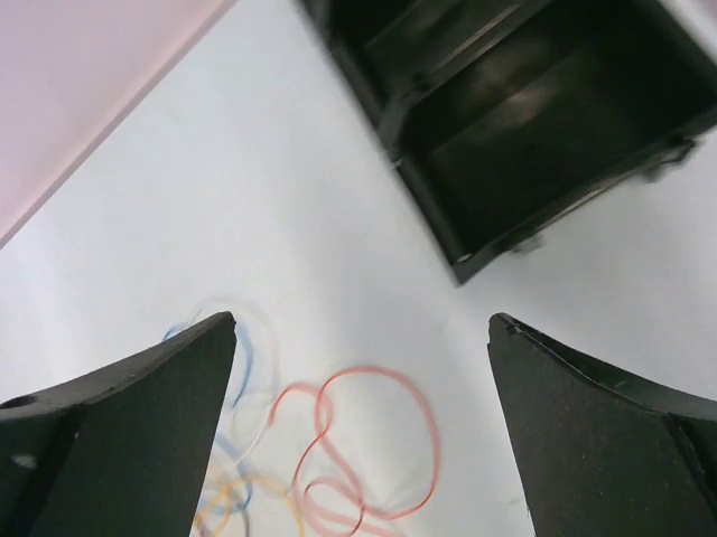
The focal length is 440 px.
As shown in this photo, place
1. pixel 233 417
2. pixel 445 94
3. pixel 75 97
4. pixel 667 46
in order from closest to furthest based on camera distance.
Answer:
1. pixel 667 46
2. pixel 445 94
3. pixel 233 417
4. pixel 75 97

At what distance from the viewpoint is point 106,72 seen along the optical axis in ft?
1.668

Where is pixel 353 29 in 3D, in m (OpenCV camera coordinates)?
(-0.008, -0.200, 0.360)

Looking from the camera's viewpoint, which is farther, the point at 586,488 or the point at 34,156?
the point at 34,156

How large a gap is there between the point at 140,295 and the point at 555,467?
0.508 metres

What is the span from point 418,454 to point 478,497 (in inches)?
2.12

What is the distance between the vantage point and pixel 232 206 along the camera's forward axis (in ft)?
1.473

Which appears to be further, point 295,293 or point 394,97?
point 295,293

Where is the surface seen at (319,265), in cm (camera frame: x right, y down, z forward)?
(-4.0, -0.5, 39.9)

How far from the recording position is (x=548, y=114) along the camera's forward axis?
0.311 m

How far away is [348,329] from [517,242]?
173 millimetres

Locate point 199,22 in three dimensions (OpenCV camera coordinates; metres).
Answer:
(-0.187, -0.285, 0.496)

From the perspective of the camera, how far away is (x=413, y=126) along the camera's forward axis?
30.4 cm

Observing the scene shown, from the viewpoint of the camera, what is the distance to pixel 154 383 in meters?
0.093

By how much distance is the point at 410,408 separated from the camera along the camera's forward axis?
13.96 inches

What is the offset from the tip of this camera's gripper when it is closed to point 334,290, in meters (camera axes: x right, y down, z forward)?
(-0.025, 0.000, 0.242)

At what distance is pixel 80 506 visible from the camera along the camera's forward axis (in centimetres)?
7.1

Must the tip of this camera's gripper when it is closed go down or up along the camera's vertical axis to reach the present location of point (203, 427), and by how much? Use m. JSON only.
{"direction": "down", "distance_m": 0.026}

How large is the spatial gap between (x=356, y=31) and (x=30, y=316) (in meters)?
0.584

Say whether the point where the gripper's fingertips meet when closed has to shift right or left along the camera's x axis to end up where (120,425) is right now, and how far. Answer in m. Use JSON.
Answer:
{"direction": "left", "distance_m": 0.044}

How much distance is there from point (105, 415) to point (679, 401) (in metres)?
0.100

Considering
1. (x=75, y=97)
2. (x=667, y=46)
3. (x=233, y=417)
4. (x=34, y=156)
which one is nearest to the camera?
(x=667, y=46)

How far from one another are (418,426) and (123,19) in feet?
1.669

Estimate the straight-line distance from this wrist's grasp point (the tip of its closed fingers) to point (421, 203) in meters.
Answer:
0.190

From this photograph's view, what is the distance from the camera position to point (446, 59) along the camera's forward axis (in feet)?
0.899

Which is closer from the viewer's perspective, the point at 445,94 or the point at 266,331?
the point at 445,94

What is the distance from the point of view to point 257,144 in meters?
0.439
